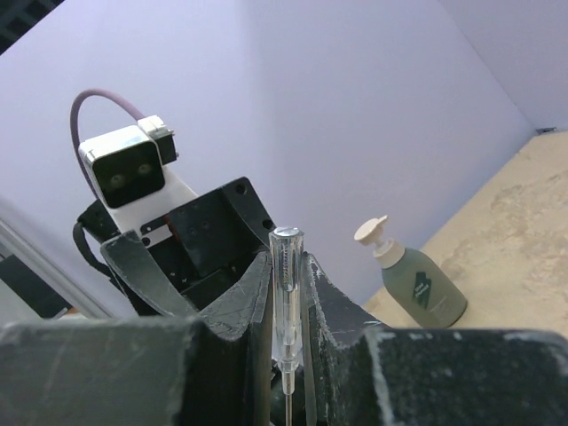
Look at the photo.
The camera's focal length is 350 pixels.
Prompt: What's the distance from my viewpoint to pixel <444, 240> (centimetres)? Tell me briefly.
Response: Pixel <444, 240> sits about 75.1 centimeters away.

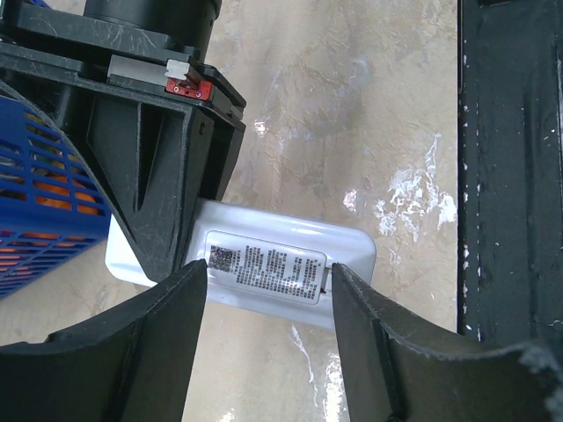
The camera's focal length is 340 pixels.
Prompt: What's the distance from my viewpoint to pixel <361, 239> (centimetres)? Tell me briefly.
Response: Pixel <361, 239> sits about 14.4 centimeters away.

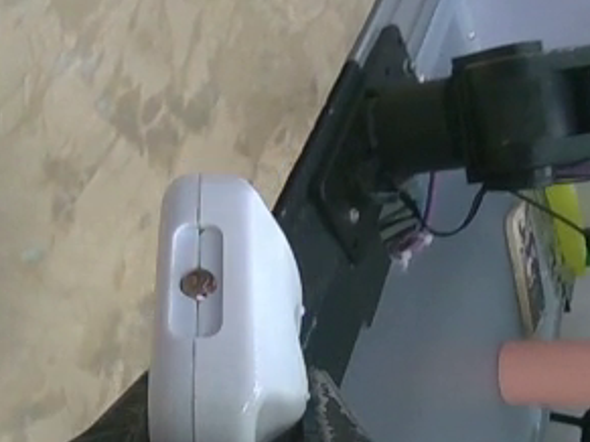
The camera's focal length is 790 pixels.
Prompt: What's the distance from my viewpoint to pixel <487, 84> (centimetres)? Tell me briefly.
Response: Pixel <487, 84> sits about 47.4 centimeters away.

